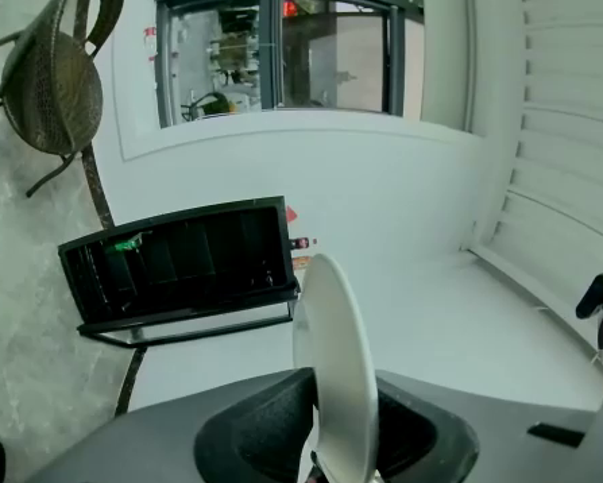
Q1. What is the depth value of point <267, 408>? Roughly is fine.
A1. 7 cm.

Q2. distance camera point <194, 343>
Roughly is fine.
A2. 93 cm.

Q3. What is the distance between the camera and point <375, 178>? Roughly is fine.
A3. 113 cm.

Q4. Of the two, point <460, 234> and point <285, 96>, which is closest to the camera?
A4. Point <285, 96>.

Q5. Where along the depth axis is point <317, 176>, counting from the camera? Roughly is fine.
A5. 107 cm.

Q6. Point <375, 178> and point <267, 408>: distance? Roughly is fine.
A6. 123 cm.

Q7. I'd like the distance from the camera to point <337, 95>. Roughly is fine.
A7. 117 cm.

